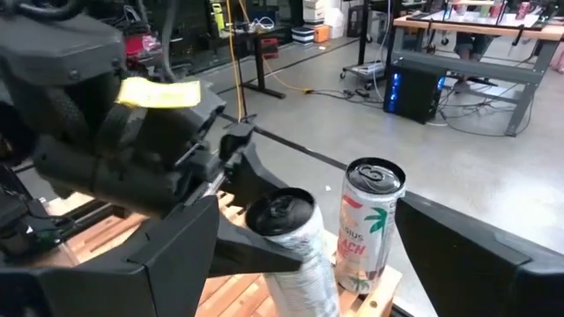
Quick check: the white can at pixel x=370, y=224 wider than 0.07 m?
No.
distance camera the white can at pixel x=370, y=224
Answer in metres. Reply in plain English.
The image puts the white can at pixel x=370, y=224 at a depth of 0.26 m.
